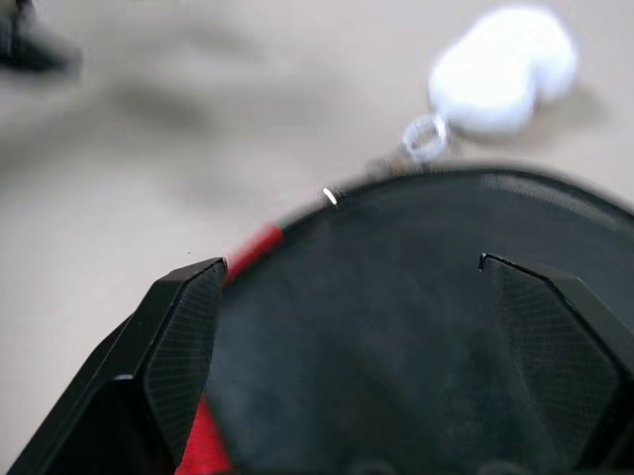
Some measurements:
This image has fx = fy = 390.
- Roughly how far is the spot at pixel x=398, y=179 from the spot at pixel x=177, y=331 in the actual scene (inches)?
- 5.6 in.
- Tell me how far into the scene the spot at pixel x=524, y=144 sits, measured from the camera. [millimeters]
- 205 mm.
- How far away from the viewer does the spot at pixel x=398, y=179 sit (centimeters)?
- 18.7 cm.
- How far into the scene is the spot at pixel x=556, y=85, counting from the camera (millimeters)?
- 207 mm.
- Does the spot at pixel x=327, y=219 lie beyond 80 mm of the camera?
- Yes.
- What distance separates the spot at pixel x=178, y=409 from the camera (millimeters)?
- 69 mm.
